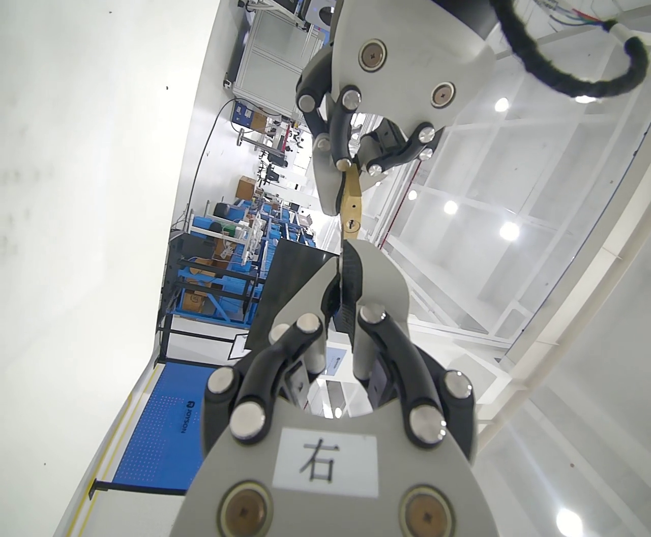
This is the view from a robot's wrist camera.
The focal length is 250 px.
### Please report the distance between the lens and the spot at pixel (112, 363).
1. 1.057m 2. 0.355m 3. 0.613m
2. 0.355m

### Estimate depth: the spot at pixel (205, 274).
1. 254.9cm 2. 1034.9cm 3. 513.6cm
1. 254.9cm

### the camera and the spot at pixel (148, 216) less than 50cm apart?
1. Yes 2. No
1. Yes

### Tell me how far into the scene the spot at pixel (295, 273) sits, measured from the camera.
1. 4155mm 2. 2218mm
2. 2218mm

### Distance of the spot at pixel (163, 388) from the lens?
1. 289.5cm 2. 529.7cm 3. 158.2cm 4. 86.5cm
1. 289.5cm

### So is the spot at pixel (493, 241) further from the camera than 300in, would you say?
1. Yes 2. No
2. No

